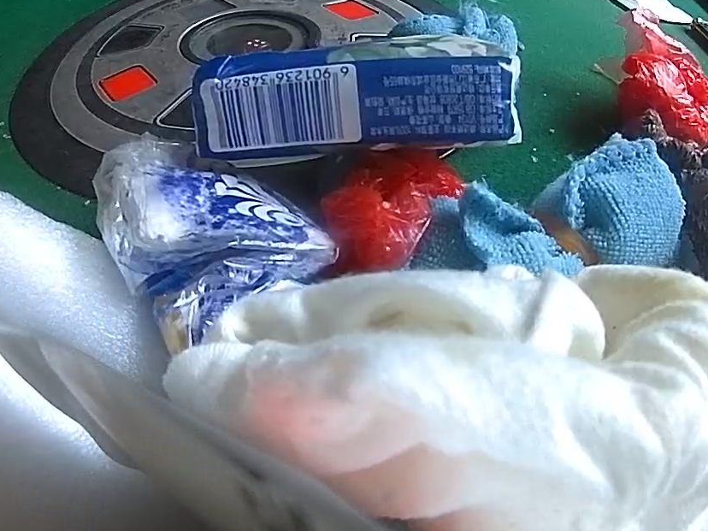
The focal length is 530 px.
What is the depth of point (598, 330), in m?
0.067
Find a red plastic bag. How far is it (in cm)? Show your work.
Location: (375, 216)
Opposite edges: (345, 182), (419, 240)
Size in the image = sqrt((419 - 345)^2 + (240 - 182)^2) = 94 px
True size: about 2.0 cm
Distance = focal length * true size / size in the image = 530 * 2.0 / 94 = 11.3 cm
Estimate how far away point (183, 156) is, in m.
0.113
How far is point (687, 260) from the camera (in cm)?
10.2
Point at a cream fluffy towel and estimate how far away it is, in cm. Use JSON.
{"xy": [575, 440], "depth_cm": 5.4}
